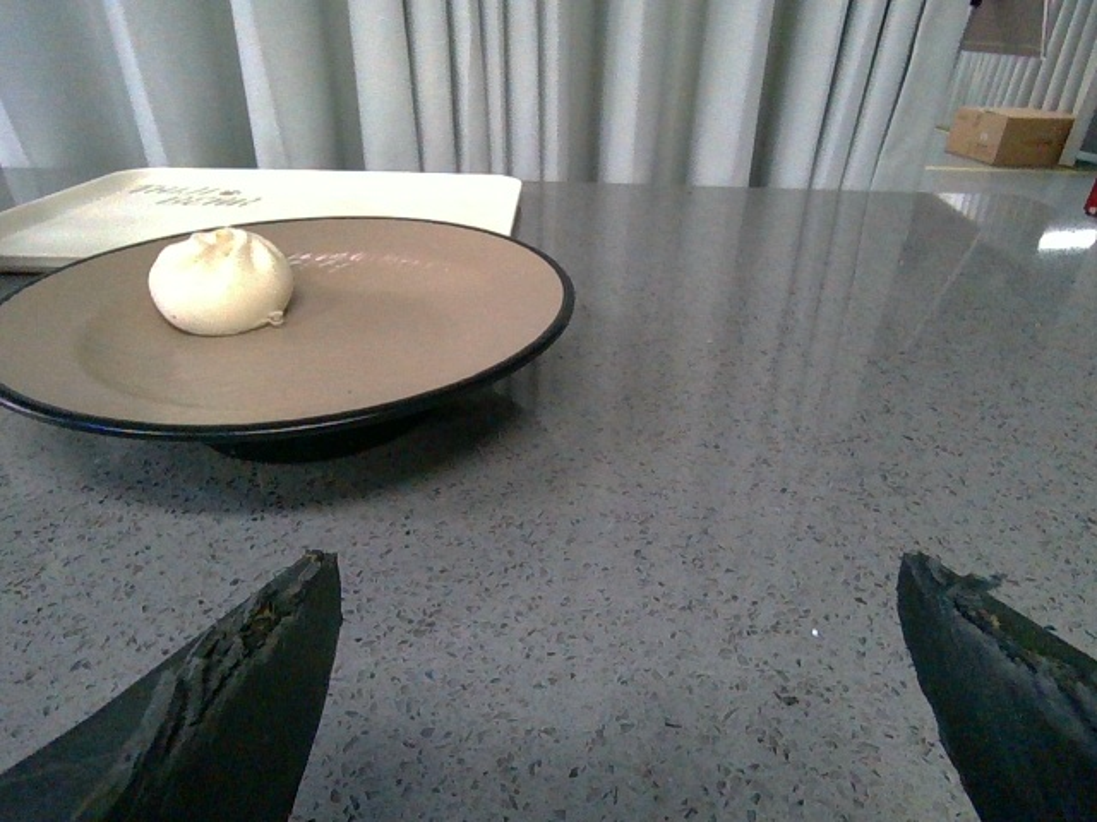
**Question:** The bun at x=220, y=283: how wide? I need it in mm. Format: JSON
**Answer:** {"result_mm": 57}

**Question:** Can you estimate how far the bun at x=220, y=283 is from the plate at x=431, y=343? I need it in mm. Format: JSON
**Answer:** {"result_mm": 89}

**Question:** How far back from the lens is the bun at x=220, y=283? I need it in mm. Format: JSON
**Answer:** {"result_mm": 280}

